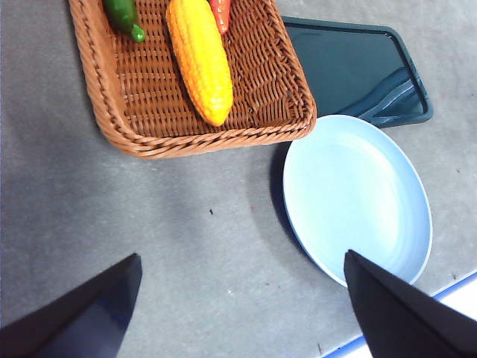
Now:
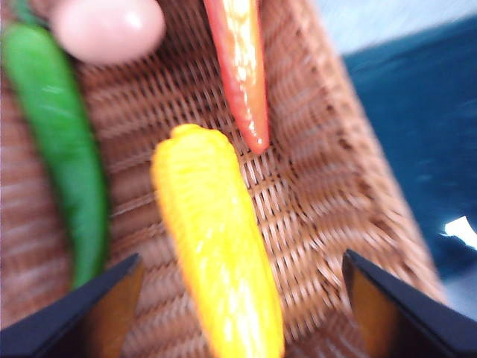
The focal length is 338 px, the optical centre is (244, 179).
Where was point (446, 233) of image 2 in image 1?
hidden
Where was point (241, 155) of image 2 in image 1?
hidden
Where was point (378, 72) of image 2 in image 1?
hidden
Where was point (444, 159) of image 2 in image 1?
[312, 81]
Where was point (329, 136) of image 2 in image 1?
[259, 26]
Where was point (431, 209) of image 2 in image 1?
hidden
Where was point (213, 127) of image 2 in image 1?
hidden
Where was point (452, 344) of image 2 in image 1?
on the gripper
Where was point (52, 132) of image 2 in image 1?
out of view
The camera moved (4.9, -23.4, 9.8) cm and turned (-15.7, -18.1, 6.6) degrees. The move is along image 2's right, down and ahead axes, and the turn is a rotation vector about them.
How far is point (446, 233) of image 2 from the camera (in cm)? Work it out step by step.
In image 1: hidden, so can't triangulate
Depth by eye ≈ 22.9 cm
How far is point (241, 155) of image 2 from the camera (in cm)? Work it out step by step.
In image 1: hidden, so can't triangulate
Depth by eye ≈ 22.0 cm
